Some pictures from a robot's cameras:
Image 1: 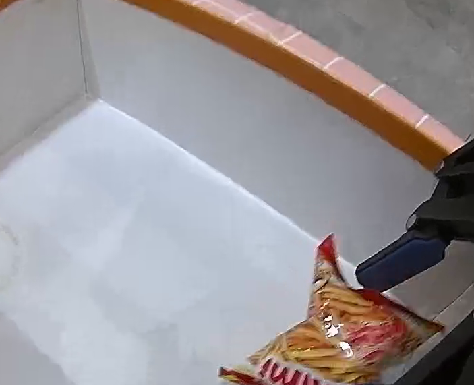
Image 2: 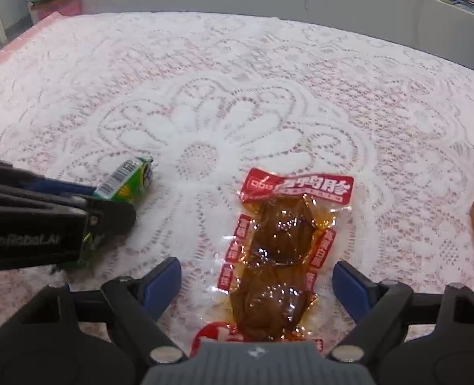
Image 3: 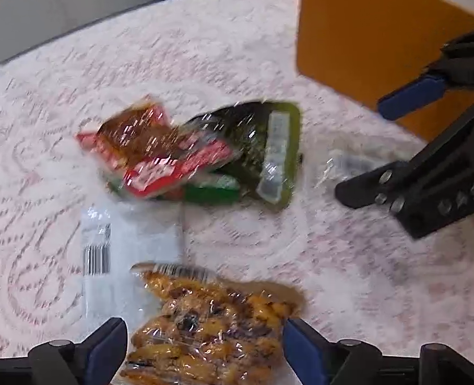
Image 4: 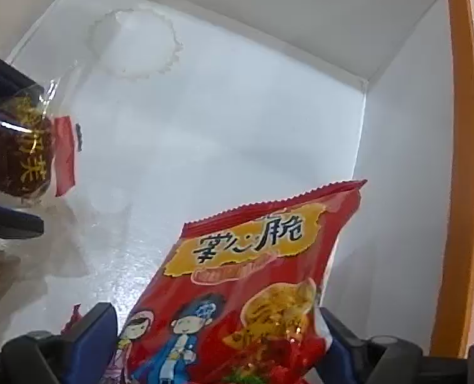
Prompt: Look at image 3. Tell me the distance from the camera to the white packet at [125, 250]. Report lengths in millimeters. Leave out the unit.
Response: 203

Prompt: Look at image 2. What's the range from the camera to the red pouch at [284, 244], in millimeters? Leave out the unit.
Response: 140

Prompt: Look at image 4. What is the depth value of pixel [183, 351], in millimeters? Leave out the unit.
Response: 121

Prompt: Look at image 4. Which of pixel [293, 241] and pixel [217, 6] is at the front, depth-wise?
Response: pixel [293, 241]

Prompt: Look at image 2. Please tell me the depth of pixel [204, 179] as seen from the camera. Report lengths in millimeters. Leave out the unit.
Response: 204

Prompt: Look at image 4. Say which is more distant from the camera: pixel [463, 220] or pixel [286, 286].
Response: pixel [463, 220]

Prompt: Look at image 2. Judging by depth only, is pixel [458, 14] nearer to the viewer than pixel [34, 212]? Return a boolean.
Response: false

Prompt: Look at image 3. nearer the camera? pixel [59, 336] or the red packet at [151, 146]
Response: pixel [59, 336]

